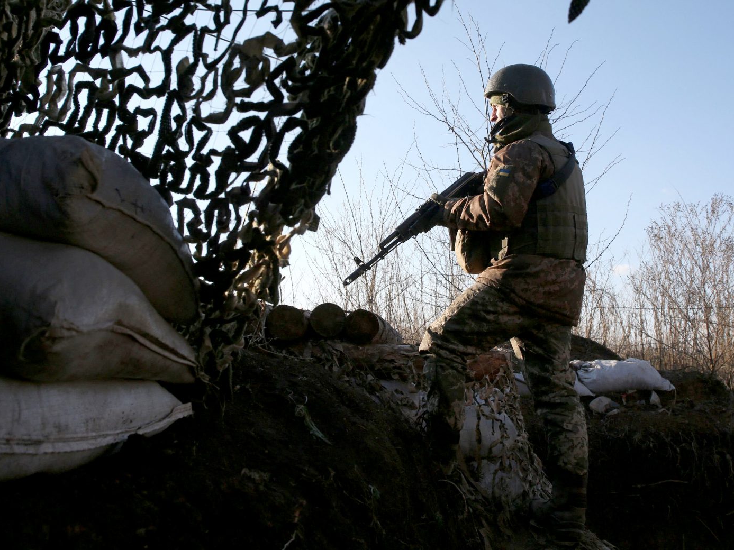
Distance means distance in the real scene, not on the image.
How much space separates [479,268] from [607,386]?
283cm

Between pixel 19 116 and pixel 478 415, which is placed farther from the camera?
pixel 478 415

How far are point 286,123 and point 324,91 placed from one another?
138 mm

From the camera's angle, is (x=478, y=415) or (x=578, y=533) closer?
(x=578, y=533)

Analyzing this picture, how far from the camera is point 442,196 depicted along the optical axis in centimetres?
341

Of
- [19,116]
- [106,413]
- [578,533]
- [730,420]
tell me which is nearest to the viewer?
[106,413]

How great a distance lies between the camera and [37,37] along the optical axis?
7.21 ft

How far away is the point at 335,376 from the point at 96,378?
1952 millimetres

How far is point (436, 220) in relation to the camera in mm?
3462

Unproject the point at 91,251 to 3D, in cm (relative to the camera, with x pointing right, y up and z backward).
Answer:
(-68, 6, -154)

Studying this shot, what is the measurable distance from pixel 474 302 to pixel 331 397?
0.84 m

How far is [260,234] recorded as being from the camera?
1.78m

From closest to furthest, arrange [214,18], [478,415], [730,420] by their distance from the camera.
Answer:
[214,18] < [478,415] < [730,420]

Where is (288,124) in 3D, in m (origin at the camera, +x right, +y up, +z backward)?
(-0.22, 0.42, -1.74)

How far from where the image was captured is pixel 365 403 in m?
2.84

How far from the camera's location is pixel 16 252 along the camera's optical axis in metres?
1.43

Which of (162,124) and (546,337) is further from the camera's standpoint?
(546,337)

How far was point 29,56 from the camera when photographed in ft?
7.31

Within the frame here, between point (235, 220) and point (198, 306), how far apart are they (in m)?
0.28

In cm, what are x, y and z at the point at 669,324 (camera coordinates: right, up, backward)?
(369, -60, -776)

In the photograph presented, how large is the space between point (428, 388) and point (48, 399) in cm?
195

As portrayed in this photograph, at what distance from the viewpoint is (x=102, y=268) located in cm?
152

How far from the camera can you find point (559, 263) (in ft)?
9.71
